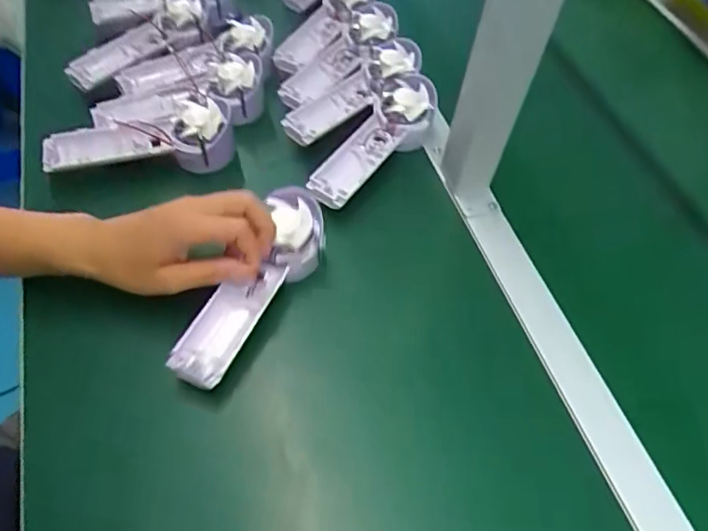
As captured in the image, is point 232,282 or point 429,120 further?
point 429,120

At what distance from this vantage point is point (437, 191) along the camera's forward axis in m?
0.512

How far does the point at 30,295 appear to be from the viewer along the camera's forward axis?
656 millimetres

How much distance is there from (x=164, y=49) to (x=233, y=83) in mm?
128

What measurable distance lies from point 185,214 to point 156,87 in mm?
212

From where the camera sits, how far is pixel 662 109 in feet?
2.081

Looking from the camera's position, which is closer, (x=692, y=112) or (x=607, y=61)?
(x=607, y=61)

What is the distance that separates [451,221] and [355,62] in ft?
0.681

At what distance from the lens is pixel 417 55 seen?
54.3cm

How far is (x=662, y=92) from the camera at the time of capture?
0.630m

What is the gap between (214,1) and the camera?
23.16 inches

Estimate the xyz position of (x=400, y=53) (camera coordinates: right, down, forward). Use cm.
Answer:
(4.7, -21.5, 54.5)

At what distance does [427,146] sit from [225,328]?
275 mm

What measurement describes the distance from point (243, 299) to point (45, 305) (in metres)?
0.369

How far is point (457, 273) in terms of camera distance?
0.506 m

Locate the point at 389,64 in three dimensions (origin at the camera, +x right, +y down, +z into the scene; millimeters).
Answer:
(37, -205, 548)

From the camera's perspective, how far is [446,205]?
50.7cm

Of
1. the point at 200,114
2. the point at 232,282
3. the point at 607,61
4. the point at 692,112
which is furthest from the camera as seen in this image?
the point at 692,112

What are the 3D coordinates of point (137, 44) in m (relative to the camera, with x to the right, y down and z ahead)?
(-0.233, -0.238, 0.579)

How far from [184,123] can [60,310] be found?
320mm

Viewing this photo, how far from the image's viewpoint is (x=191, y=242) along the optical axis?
41.1 centimetres

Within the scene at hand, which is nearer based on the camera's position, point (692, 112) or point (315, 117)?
point (315, 117)

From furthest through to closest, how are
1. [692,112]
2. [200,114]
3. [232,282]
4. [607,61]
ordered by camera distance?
[692,112] → [607,61] → [200,114] → [232,282]
